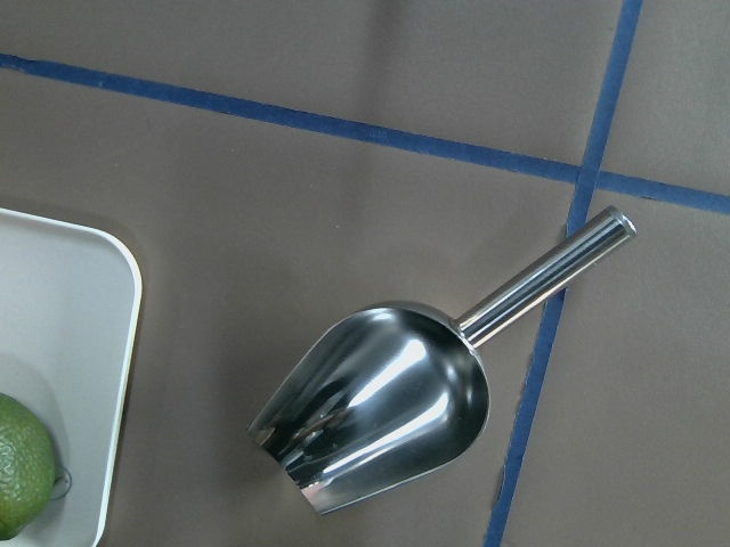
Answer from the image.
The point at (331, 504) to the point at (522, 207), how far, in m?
About 0.206 m.
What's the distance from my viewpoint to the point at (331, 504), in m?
About 0.312 m.
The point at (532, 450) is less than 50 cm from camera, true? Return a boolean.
True
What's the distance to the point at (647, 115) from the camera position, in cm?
About 28.8 cm.
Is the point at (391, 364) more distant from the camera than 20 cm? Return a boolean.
True
